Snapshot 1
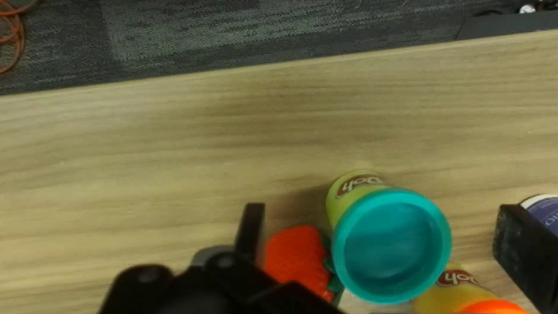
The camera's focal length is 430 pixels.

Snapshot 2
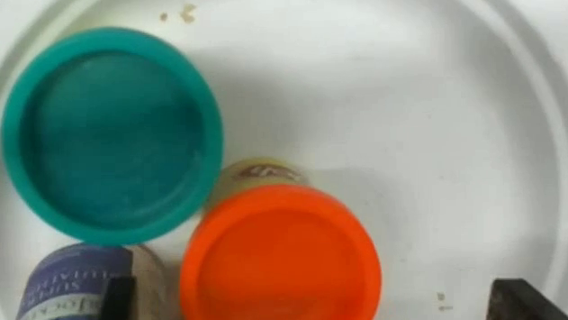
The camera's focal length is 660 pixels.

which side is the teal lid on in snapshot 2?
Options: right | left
left
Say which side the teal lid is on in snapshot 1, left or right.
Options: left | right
right
